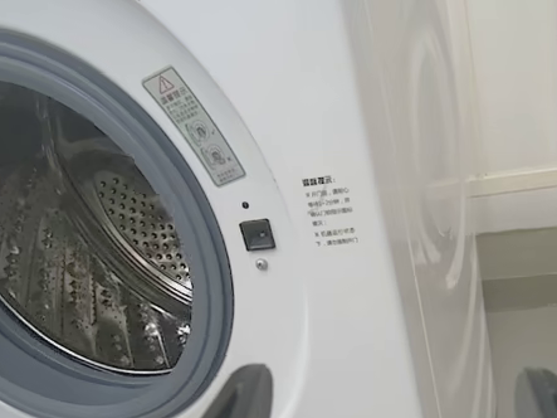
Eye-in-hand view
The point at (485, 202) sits 138.2 cm from the camera.
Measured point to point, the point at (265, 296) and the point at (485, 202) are 102.8 cm apart.
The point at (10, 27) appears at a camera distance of 47.8 cm.
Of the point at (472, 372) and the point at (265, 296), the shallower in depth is the point at (265, 296).
